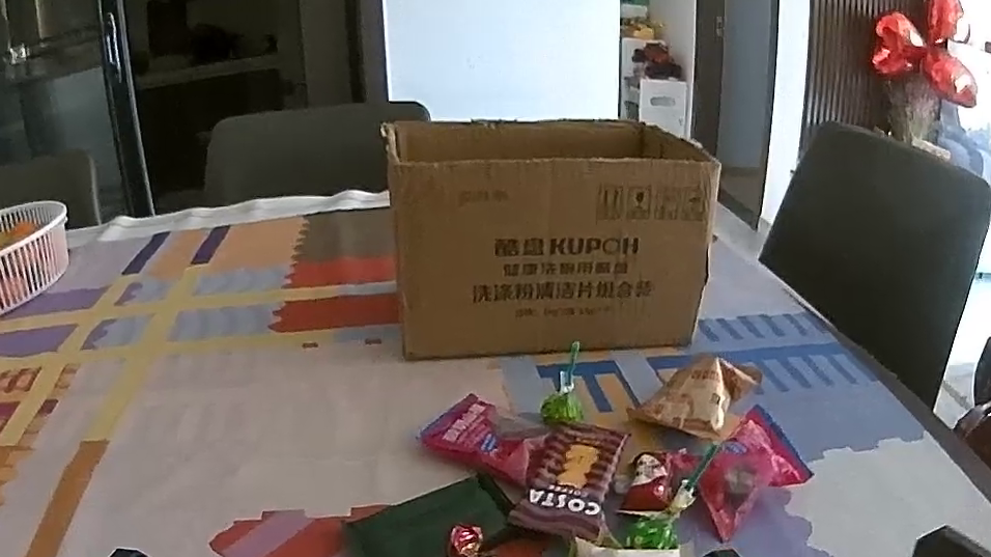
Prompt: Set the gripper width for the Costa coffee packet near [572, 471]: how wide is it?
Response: 0.044m

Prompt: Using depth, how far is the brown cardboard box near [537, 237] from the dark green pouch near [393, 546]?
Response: 0.228m

